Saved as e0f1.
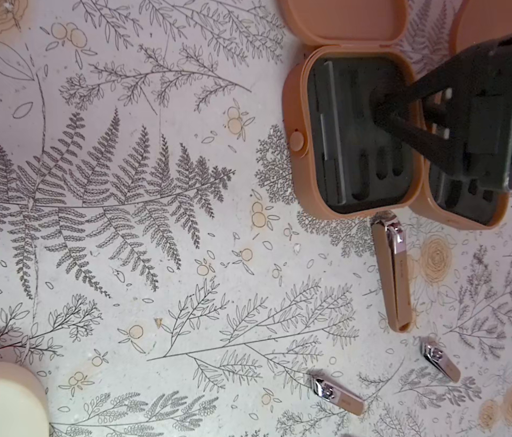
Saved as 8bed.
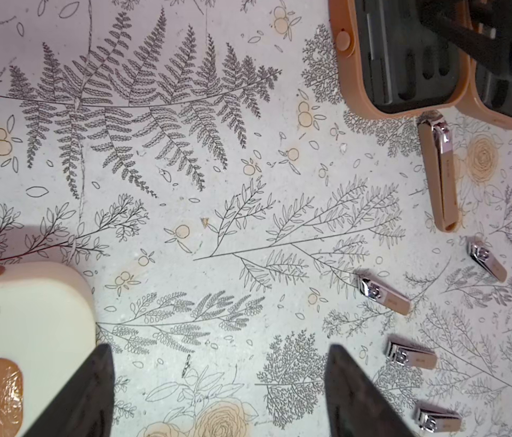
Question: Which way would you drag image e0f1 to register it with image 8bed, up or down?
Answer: up

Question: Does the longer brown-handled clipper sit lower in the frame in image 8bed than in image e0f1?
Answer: no

